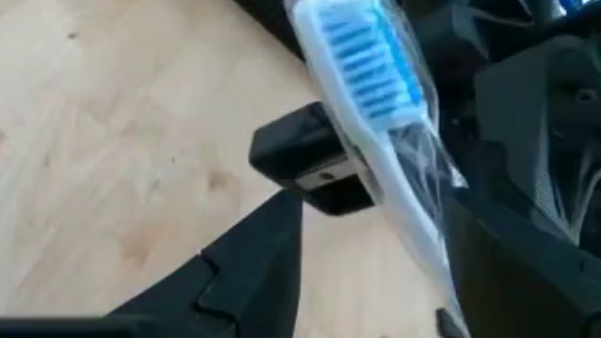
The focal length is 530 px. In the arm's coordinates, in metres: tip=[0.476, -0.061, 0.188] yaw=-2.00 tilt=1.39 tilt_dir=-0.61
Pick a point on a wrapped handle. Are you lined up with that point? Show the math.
Wrapped handle: at (414, 198)
Spot straight below the gripper: (371, 205)
Error right in the picture ~ 0.006 m
Error up in the picture ~ 0.003 m
Picture right, in the arm's axes = (cos(yaw), sin(yaw)) = (cos(-2.00), sin(-2.00)) = (-0.416, -0.909)
Picture up, in the arm's axes = (-sin(yaw), cos(yaw)) = (0.909, -0.416)
Move = error right * picture right + error up * picture up = 0.006 * (-0.416, -0.909) + 0.003 * (0.909, -0.416) = (0.000, -0.007) m
Goal = tip + move = (0.476, -0.061) + (0.000, -0.007) = (0.476, -0.068) m
Distance to move = sqrt(0.000**2 + (-0.007)**2) = 0.007 m
Lined up (within 0.02 m)? 0.007 < 0.02, so yes
